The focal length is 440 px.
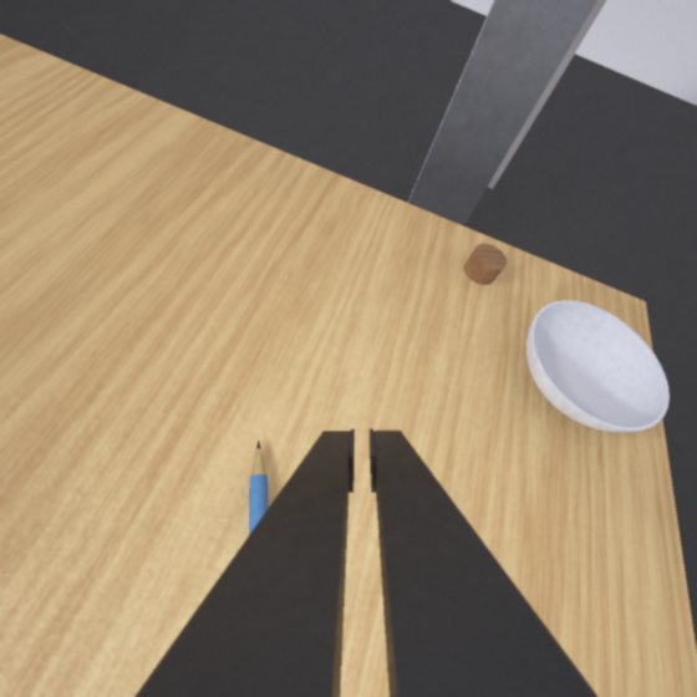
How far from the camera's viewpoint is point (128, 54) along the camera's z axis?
2131 millimetres

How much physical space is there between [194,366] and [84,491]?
12.5 cm

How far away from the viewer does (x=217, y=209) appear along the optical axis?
1.628 feet

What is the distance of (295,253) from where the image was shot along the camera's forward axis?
19.24 inches

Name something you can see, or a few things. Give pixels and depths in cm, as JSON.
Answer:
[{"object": "marker", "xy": [258, 489], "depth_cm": 32.9}, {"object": "bowl", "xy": [595, 367], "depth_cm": 49.6}, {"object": "cylinder", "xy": [484, 264], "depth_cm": 51.1}]

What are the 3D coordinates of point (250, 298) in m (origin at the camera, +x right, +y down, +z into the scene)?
(-0.099, -0.051, 0.441)

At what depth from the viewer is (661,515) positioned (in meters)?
0.418

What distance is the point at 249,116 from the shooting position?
2.091m

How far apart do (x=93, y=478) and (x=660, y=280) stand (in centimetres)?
257.0

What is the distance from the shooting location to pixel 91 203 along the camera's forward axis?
0.458m

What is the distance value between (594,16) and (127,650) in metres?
2.223

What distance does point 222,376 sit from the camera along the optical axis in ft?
1.271

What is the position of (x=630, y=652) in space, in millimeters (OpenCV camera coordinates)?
(222, 239, 343)

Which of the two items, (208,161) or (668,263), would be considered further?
(668,263)

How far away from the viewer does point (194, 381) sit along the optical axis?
379 millimetres

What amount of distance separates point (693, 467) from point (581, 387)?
153.4 centimetres

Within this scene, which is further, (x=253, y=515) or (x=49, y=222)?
(x=49, y=222)

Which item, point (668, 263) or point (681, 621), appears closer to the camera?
point (681, 621)
